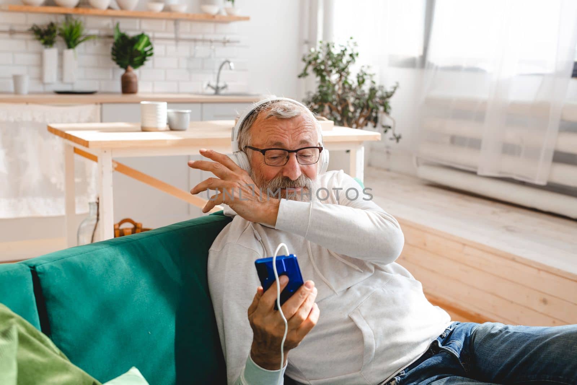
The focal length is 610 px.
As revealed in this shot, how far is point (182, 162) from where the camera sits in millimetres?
4500

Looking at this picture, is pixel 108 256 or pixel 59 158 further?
pixel 59 158

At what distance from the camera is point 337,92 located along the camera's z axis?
4840mm

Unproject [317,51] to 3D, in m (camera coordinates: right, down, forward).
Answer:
(0.24, -1.15, 4.98)

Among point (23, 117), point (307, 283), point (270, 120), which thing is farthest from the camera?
point (23, 117)

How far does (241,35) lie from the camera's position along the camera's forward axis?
18.2 ft

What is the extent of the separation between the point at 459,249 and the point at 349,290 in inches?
74.4

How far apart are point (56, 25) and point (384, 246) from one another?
4.01m

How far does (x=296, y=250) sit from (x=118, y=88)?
384 cm

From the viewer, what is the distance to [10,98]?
401cm

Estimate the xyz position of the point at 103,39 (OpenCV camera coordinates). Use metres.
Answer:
(-1.50, -1.24, 4.93)

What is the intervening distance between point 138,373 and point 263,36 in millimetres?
4813

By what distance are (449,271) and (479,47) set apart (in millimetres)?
1745

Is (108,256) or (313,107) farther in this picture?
(313,107)

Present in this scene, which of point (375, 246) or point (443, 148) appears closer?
point (375, 246)

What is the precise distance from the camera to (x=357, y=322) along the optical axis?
4.97ft

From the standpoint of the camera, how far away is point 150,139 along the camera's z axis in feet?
8.13

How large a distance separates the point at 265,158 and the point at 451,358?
73 cm

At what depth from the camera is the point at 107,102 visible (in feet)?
13.8

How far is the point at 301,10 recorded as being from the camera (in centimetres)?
578

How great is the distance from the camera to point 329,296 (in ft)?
5.08

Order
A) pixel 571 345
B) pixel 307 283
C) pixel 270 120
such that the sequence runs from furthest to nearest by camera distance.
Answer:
pixel 270 120, pixel 571 345, pixel 307 283

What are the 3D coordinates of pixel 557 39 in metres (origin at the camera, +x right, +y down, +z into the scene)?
(1.61, -0.92, 3.63)
